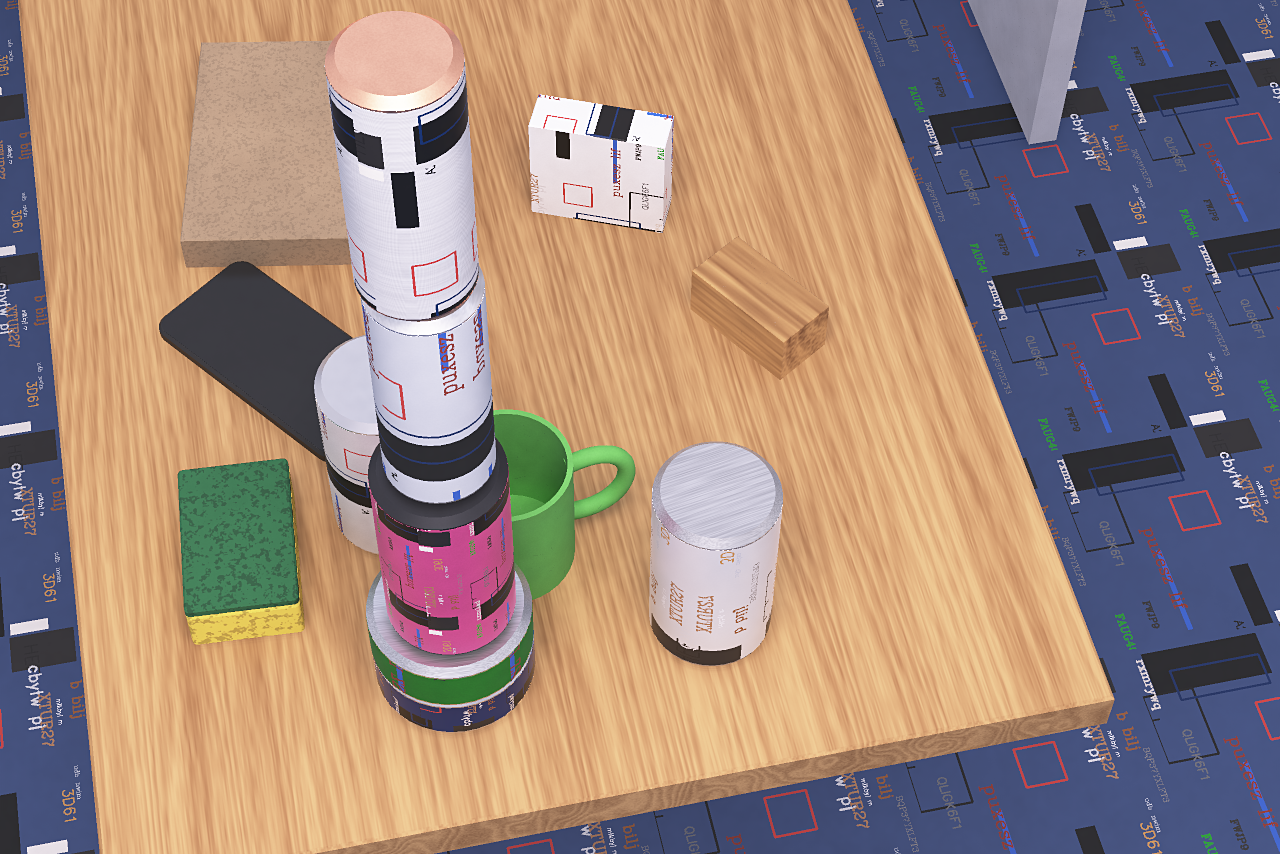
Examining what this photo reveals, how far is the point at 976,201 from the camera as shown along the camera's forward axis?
2674mm

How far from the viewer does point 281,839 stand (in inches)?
48.06

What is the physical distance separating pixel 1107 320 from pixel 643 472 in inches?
52.19

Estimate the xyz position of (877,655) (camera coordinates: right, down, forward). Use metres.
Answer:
(0.128, 0.123, 1.288)

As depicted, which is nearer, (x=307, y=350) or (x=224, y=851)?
(x=224, y=851)

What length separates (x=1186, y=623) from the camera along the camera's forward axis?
235.4 centimetres

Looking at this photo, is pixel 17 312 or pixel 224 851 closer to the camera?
pixel 224 851

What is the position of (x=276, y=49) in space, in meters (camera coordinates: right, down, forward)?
(-0.229, -0.238, 1.513)

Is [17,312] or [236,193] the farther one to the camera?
[17,312]

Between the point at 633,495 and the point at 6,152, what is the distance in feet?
5.15

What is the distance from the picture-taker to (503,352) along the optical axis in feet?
4.61

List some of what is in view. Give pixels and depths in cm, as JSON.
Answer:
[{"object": "sponge", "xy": [240, 551], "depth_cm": 128.1}, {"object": "can", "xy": [405, 163], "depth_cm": 92.0}]

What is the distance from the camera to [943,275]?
1.44m

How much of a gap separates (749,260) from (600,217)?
4.33 inches

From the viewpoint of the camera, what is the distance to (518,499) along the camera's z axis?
1.34 metres

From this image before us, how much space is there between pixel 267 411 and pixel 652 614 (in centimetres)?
26.1

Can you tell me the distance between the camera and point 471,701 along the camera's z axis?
1223 mm

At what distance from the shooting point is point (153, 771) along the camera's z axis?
1.24 meters
